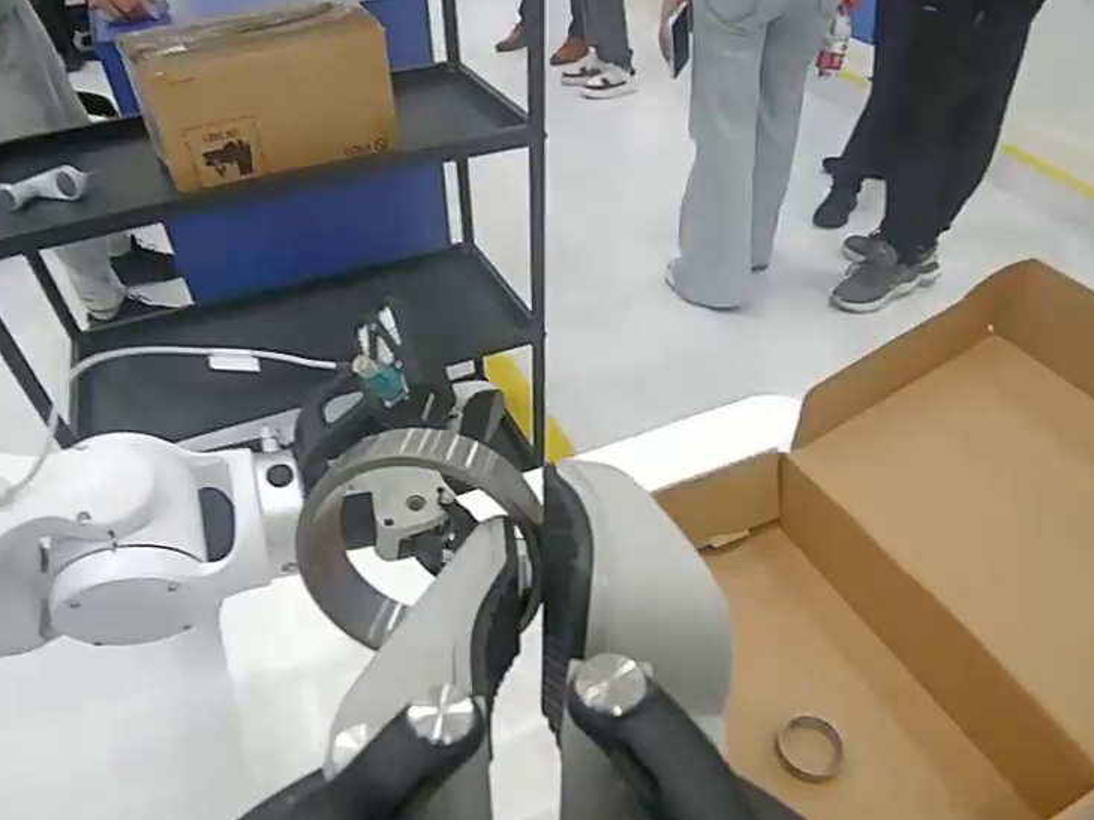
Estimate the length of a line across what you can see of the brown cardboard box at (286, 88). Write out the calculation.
True size: about 32.9 cm
Edges: (143, 114), (389, 70)
Size in the image = sqrt((389 - 143)^2 + (114 - 70)^2) = 250 px
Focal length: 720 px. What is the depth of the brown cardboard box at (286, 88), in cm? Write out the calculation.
Depth = focal length * true size / size in the image = 720 * 32.9 / 250 = 94.8 cm
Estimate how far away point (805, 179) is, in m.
2.686
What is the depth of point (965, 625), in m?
0.482
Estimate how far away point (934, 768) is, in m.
0.486
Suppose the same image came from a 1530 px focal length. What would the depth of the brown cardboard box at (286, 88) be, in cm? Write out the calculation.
Depth = focal length * true size / size in the image = 1530 * 32.9 / 250 = 201.3 cm
